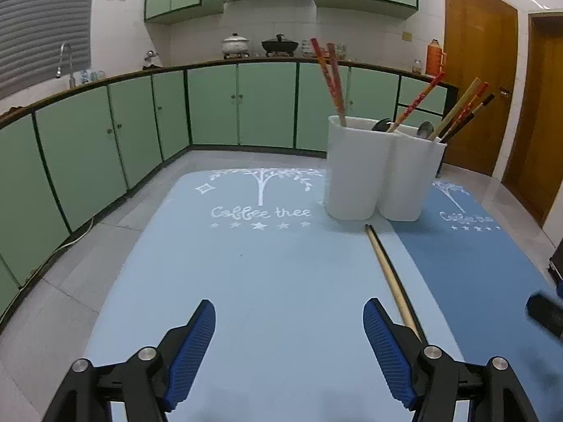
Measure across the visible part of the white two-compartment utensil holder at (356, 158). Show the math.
Physical size ≈ 7.2 cm
Edges: (326, 166), (385, 170)
Size in the image = √((385 - 326)² + (170 - 166)²) = 59 px
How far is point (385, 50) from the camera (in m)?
1.68
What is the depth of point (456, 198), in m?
0.40
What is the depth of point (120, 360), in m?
0.16
